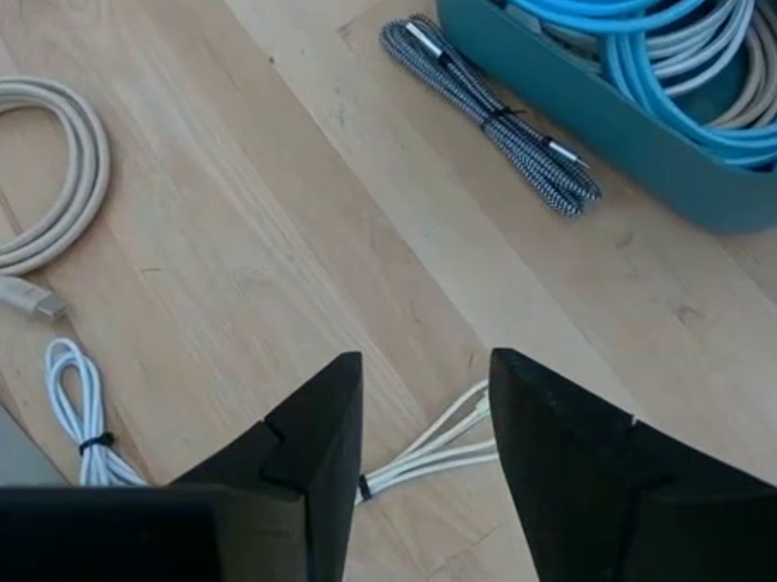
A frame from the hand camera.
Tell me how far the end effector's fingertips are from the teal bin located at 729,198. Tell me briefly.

Right now, the teal bin located at 729,198 is 0.222 meters from the gripper tips.

